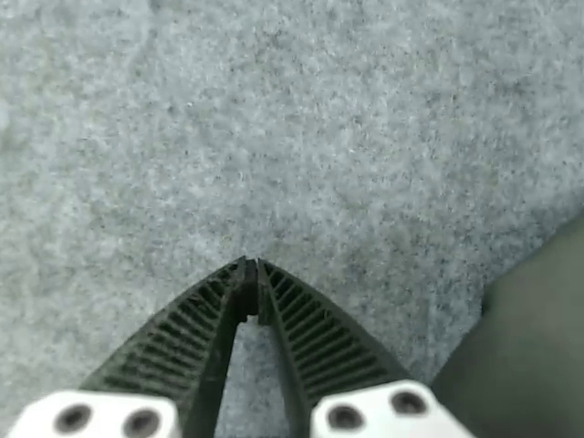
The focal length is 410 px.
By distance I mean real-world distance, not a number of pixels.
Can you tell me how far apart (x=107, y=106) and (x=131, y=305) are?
0.065 m

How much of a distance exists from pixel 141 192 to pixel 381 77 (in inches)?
3.53

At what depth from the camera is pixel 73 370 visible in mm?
131

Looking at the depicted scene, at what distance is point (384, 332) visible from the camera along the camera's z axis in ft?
0.456

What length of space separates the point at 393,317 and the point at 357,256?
0.077 feet

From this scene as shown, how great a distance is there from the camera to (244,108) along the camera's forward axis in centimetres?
13.9

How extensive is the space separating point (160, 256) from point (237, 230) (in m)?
0.026

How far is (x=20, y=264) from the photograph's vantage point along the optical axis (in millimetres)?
131

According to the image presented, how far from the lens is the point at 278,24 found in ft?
0.464

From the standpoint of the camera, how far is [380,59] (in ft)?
0.469

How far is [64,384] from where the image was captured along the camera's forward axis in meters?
0.130

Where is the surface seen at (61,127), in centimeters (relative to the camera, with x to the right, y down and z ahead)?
(-7.3, -2.8, 13.5)

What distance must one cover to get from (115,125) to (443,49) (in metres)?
0.114

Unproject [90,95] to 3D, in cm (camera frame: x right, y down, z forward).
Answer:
(-6.4, -3.9, 13.6)

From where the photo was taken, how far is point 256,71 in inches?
5.51

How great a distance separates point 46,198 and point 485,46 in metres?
0.157

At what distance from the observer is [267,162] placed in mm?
139

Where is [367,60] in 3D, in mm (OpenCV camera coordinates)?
(28, -53, 143)
